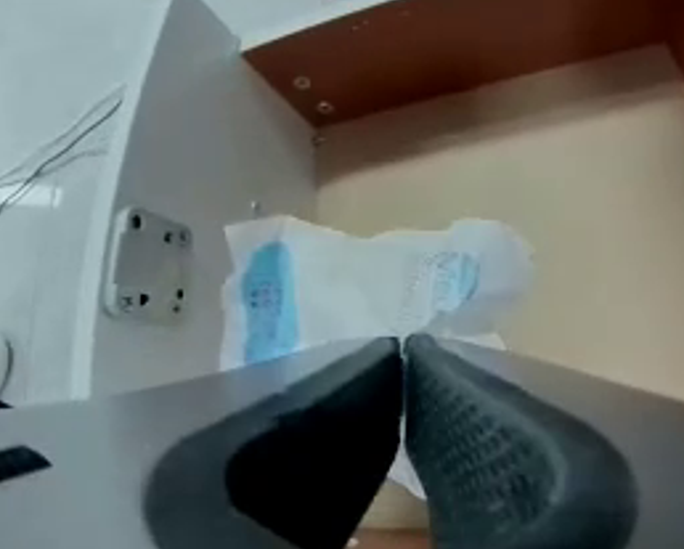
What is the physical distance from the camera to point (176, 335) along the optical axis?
196 mm

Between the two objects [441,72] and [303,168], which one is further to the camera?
[303,168]

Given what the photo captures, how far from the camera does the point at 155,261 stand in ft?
0.603

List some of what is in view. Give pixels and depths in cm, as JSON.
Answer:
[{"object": "open wooden drawer", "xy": [608, 171], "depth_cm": 22.9}]

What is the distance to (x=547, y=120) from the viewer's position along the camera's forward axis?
243 mm

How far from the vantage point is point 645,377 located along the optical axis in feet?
0.726

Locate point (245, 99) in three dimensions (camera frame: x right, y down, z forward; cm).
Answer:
(-6.4, -10.7, 23.7)

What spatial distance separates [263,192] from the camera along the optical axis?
0.254 metres

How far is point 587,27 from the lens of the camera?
19.4 centimetres

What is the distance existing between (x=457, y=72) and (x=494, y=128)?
0.049 m

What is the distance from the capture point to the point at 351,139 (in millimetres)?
297

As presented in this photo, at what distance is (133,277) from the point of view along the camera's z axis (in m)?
0.174

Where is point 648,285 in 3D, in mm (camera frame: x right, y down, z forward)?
(192, 20, 221)

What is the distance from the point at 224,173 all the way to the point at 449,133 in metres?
0.159

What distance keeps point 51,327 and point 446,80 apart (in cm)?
87.2

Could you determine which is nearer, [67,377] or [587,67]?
[587,67]

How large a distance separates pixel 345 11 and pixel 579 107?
17.7cm

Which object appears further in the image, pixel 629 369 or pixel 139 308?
pixel 629 369
